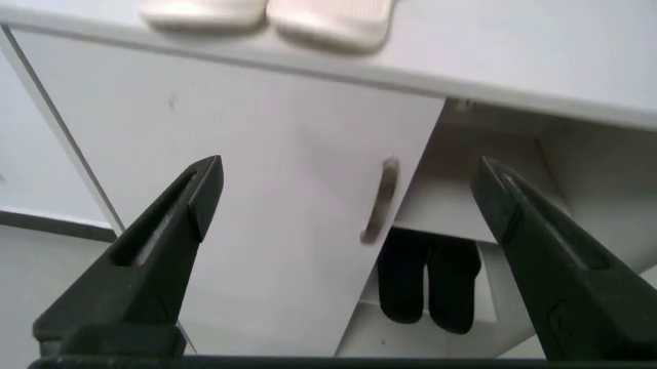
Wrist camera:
Q1. From the camera, how far is pixel (358, 328)?
A1. 0.698m

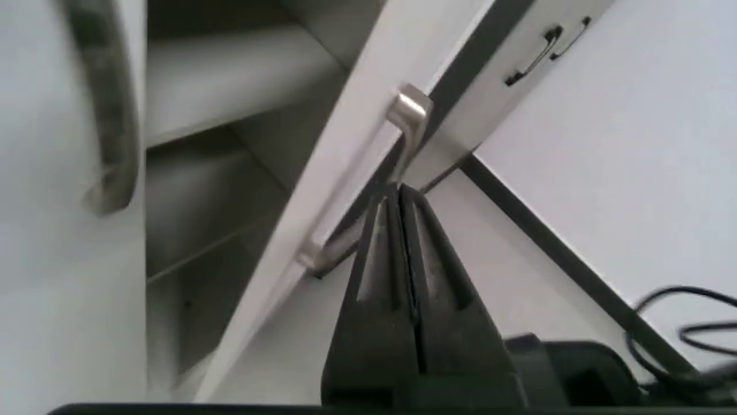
Q2. From the camera, how far is pixel (575, 213)?
A2. 1.044m

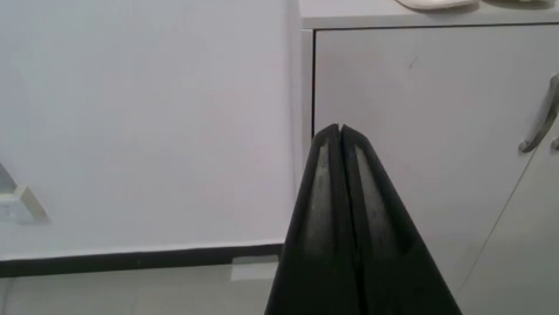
Q3. From the camera, how far is pixel (459, 237)?
A3. 0.485m

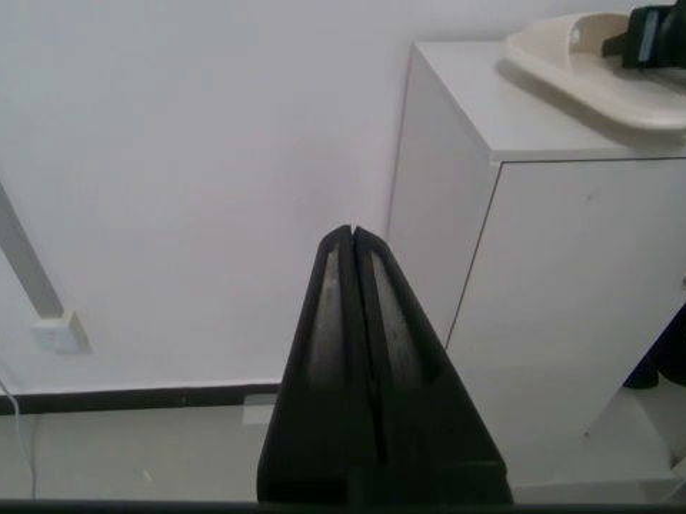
Q4. From the camera, how far is the cabinet @ (545, 286)?
A4. 0.437m

